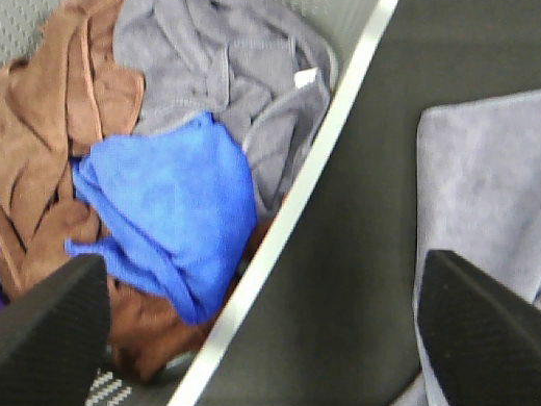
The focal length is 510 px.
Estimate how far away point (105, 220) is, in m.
0.387
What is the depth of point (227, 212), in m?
0.377
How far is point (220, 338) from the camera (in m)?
0.248
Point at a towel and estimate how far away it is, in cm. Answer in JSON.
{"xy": [172, 194], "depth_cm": 38.6}
